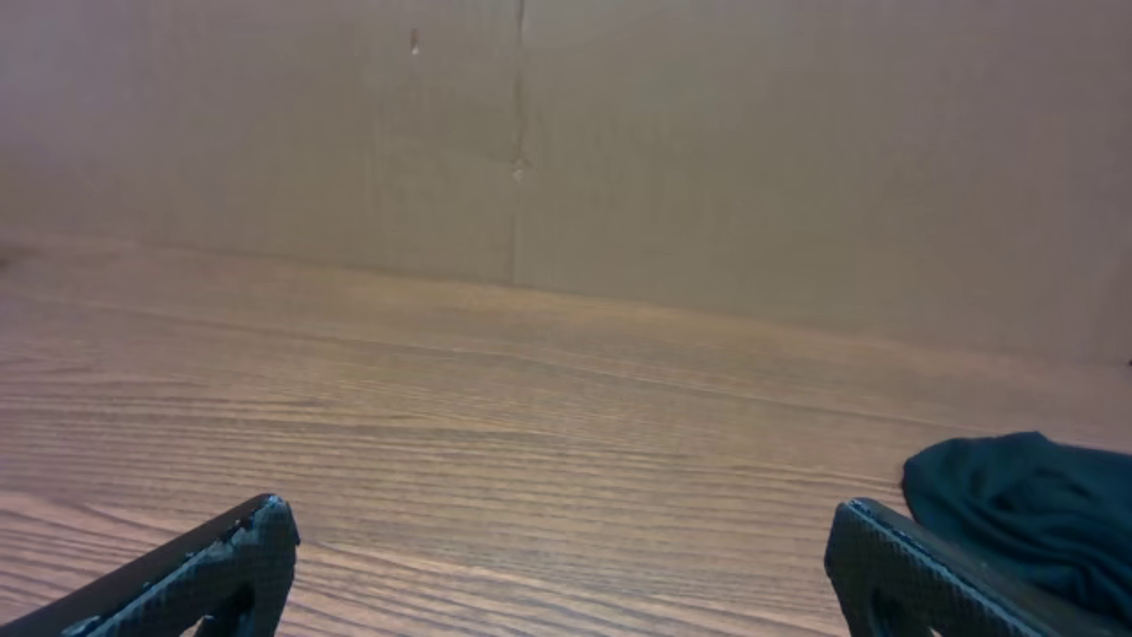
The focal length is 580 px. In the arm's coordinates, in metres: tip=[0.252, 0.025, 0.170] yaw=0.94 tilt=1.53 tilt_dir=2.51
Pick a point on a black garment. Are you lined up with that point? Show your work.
Black garment: pixel (1026, 487)
Where the gripper would land, going straight down: below the image
Error right in the image ≈ 0.313 m
Error up in the image ≈ 0.209 m
Image right, in the arm's axes = (cos(yaw), sin(yaw)) = (cos(0.94), sin(0.94)) = (0.590, 0.808)
Image up, in the arm's axes = (-sin(yaw), cos(yaw)) = (-0.808, 0.590)
Move = error right · image right + error up · image up = 0.313 · (0.590, 0.808) + 0.209 · (-0.808, 0.590) = (0.016, 0.376) m
Goal = tip + move = (0.252, 0.025) + (0.016, 0.376) = (0.268, 0.401) m
Distance to move = √(0.016² + 0.376²) = 0.376 m
Lined up (within 0.02 m)? 0.376 ≥ 0.02, so no
